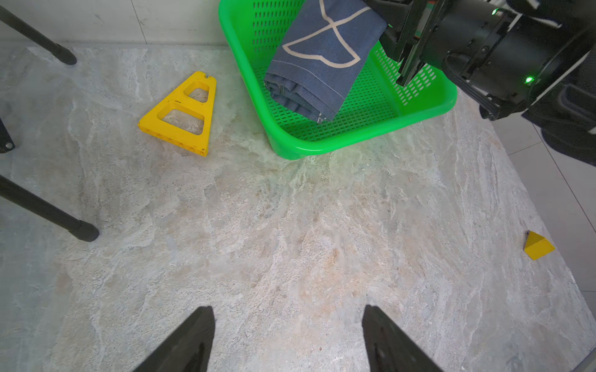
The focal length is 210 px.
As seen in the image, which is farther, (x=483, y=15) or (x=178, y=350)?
(x=483, y=15)

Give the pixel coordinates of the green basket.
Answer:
[351,135]

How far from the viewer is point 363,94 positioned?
0.41 m

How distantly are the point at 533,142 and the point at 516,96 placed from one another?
558mm

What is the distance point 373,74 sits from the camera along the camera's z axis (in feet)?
1.44

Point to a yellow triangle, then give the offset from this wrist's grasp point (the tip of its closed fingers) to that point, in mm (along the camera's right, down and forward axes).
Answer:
(182, 115), offset (-164, -155, 215)

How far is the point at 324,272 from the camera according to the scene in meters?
0.30

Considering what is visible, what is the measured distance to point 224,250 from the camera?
0.28 meters

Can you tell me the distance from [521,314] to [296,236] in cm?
45.6

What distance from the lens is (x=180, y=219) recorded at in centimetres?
27.0

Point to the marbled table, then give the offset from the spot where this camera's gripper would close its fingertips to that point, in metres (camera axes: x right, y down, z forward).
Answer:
[290,225], offset (-0.003, -0.002, 0.213)

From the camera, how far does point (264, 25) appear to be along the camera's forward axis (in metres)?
0.32

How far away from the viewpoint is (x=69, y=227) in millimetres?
210

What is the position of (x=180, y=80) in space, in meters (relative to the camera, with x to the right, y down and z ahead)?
(-0.174, -0.160, 0.323)

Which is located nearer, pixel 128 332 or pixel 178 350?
pixel 178 350

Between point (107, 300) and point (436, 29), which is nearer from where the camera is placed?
point (436, 29)

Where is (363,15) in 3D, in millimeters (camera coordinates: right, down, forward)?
(75, -174, 220)

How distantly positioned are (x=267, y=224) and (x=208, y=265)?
89 millimetres

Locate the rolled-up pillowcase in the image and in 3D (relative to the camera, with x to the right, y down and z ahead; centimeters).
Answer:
(322, 55), at (3.3, -14.0, 22.9)

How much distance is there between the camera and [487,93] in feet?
0.66

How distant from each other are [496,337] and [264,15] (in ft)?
2.05
